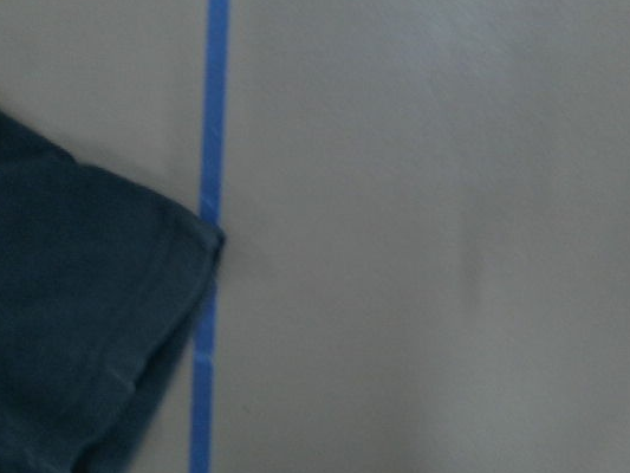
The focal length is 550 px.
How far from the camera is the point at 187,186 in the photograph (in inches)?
9.82

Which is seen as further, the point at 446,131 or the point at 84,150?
the point at 84,150

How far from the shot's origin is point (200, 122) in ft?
0.815

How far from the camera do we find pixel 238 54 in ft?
0.806

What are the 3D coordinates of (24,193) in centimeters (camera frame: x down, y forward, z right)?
(-2.0, 25.8, -13.5)

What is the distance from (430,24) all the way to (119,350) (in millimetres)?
199

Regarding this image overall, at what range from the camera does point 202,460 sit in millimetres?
249

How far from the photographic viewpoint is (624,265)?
221mm

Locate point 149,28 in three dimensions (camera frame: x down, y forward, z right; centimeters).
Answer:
(-9.4, 25.2, -7.5)

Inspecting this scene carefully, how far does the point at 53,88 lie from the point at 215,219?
0.099 meters

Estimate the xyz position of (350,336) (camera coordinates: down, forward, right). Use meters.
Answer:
(0.044, 0.238, 0.016)

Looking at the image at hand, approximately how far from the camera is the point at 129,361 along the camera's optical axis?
9.84 inches

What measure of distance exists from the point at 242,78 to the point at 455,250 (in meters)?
0.120

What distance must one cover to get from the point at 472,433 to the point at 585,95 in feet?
0.489

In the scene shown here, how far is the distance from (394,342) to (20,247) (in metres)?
0.178

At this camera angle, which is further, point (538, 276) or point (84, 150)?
point (84, 150)

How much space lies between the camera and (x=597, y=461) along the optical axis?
22.3 centimetres

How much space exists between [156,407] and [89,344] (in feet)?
0.139

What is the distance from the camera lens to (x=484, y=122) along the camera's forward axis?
9.04 inches

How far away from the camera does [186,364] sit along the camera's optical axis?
250 millimetres

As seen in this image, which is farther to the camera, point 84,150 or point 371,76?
point 84,150
